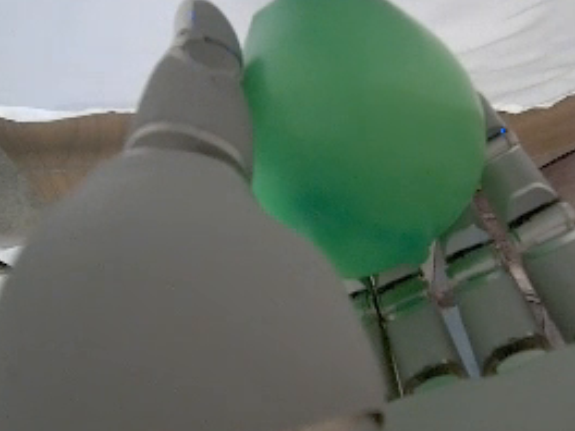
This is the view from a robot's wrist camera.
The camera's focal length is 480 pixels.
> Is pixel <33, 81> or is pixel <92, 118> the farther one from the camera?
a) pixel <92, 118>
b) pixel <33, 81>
a
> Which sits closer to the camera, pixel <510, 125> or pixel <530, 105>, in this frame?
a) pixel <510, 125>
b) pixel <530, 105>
b
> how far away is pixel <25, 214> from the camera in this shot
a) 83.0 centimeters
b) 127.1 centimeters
a
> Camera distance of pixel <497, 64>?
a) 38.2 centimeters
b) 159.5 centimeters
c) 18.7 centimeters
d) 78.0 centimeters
a
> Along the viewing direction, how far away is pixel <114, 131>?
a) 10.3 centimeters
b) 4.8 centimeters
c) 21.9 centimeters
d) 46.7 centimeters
d
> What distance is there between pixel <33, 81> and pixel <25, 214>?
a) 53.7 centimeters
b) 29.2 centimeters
a
